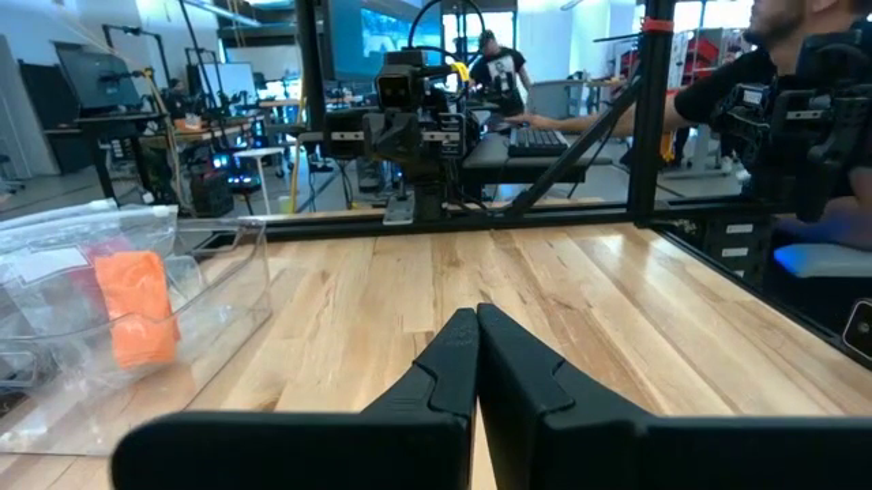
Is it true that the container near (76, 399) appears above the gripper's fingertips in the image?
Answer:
no
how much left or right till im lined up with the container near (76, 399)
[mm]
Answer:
331 millimeters to the left
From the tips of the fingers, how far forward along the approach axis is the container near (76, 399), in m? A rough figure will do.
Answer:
0.22 meters
